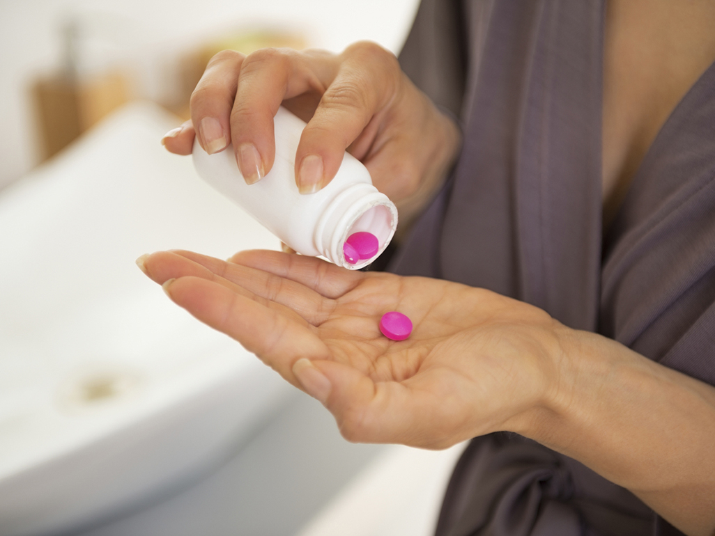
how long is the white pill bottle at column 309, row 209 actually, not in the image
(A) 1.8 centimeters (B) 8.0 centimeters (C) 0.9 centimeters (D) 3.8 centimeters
B

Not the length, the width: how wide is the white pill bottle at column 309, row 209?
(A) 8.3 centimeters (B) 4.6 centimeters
B

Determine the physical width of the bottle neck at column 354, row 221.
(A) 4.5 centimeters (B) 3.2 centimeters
B

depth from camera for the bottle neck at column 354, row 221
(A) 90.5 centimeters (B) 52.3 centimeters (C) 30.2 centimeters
C

